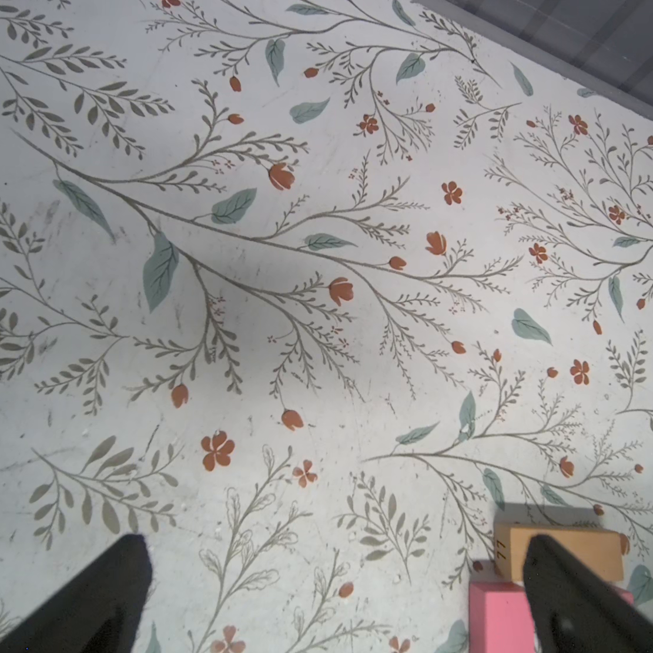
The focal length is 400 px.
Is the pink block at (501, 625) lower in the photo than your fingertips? Yes.
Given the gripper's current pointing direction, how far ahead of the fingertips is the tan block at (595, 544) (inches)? 3.3 inches forward.
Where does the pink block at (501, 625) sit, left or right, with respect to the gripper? Hmm, right.
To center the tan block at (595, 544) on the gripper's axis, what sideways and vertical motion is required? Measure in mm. It's 147 millimetres to the right and 114 millimetres down in the gripper's frame.
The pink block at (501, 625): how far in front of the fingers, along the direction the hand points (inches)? 2.0 inches ahead.
